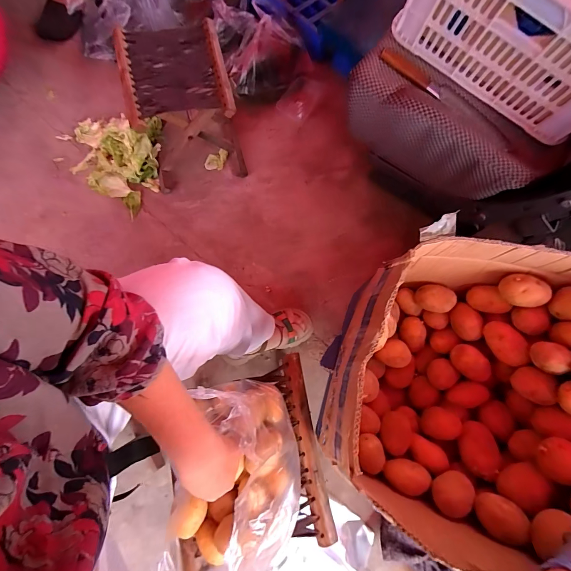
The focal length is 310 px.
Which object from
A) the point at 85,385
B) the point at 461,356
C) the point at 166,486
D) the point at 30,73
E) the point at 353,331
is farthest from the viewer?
the point at 30,73

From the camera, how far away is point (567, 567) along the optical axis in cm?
26.3

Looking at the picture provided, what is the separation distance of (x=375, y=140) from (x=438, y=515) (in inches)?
26.74

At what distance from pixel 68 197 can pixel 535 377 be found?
134.2cm

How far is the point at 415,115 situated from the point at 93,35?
1504 mm

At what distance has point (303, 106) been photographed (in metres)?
1.243

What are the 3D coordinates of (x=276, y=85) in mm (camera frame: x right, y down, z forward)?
(-35, -819, 1264)

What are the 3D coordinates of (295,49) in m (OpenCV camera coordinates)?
(0.044, -1.010, 1.319)

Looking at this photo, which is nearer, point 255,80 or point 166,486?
point 166,486

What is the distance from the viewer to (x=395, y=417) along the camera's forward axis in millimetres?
503

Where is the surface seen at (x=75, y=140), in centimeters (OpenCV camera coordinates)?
(-75.8, -52.3, 111.4)

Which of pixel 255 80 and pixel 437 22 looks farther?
pixel 255 80

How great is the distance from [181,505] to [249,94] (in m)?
1.291

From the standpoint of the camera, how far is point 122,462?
1.450 ft

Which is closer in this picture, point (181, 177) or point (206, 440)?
point (206, 440)

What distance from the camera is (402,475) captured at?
46.1 centimetres

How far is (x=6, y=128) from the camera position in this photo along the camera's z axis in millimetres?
1096

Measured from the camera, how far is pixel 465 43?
1.784ft

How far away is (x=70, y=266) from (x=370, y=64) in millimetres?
665

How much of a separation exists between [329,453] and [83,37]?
1868 millimetres

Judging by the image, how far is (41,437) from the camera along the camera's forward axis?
291mm

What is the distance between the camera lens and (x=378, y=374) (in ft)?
1.825

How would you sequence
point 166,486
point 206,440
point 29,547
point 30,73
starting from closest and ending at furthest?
point 29,547, point 206,440, point 166,486, point 30,73
